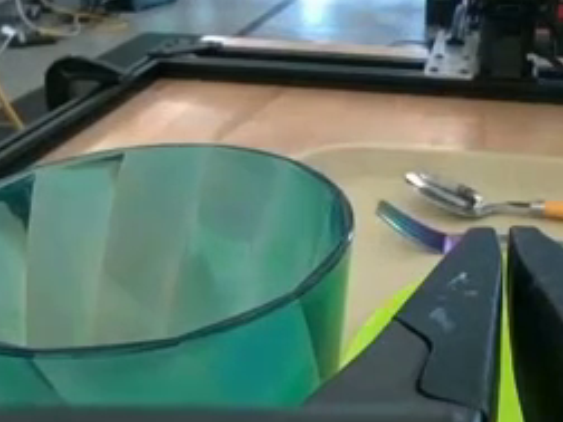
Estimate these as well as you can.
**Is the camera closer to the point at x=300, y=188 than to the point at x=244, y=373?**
No

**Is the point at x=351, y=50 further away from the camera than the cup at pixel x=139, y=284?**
Yes

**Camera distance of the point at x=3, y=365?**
13.6 centimetres

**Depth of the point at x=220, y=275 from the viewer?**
20.7 centimetres

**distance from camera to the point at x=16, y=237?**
19.4 centimetres

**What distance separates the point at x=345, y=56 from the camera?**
79.0 centimetres

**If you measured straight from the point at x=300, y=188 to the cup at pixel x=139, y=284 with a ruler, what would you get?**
5.0 centimetres

